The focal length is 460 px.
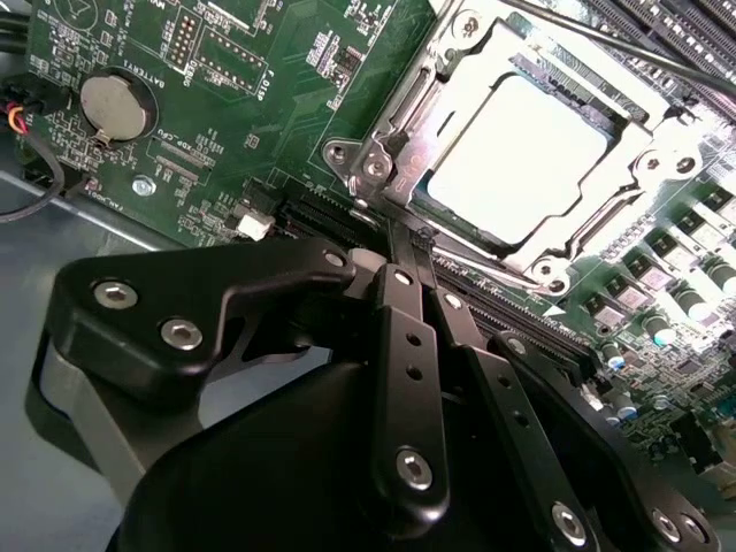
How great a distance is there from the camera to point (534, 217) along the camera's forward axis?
14.8cm

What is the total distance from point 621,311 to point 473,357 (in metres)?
0.10

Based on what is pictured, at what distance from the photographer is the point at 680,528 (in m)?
0.08

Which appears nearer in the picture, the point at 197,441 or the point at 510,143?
the point at 197,441

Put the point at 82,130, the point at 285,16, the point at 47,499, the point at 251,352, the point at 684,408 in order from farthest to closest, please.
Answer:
the point at 47,499 → the point at 684,408 → the point at 82,130 → the point at 285,16 → the point at 251,352

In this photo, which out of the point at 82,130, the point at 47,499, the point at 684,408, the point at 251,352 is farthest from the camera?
the point at 47,499

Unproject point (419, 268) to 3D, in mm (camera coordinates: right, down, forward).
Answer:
(16, -1, 134)

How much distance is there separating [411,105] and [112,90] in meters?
0.09

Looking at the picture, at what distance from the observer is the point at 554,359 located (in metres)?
0.19

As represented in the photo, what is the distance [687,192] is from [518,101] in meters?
0.07

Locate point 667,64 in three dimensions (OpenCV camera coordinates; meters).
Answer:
(0.082, -0.057, 0.122)

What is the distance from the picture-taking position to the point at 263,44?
0.429ft

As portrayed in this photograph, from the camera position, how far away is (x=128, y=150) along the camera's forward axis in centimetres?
15.2

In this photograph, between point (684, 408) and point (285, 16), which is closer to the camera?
point (285, 16)

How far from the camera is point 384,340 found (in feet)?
0.29

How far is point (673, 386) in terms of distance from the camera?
19.6 centimetres

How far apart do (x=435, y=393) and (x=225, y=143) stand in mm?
110

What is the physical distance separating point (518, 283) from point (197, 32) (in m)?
0.13

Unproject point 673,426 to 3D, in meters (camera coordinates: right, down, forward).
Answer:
(0.141, 0.070, 0.207)

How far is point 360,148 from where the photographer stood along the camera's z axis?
143 mm

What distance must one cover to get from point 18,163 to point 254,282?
12.5 cm

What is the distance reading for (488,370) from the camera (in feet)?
0.31

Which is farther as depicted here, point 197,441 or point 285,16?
point 285,16
